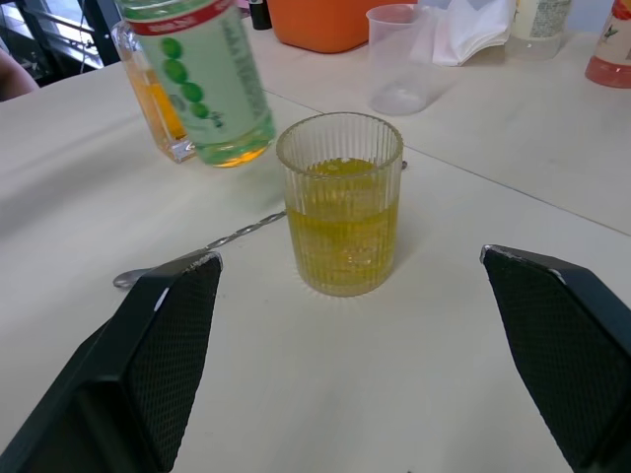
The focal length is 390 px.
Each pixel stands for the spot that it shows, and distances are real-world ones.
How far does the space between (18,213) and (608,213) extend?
0.490 meters

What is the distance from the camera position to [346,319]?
0.792 ft

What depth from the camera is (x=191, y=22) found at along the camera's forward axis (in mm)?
212

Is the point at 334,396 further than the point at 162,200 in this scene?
No

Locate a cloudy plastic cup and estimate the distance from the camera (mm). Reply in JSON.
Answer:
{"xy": [403, 72], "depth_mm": 400}

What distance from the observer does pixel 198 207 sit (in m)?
0.332

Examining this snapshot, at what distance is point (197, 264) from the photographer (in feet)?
0.276

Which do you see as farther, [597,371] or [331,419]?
[331,419]

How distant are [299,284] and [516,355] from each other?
0.185 metres

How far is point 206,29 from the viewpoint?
21.7 cm

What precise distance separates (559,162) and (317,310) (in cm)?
25.9

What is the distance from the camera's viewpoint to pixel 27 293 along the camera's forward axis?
27.4 cm

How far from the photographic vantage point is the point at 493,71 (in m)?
0.494

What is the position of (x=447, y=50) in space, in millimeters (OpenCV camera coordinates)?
(176, -244, 513)

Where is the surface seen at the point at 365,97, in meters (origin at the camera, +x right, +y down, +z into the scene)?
(0.060, -0.164, 0.466)

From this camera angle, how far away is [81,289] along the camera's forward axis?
0.896 feet

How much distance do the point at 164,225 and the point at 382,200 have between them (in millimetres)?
194
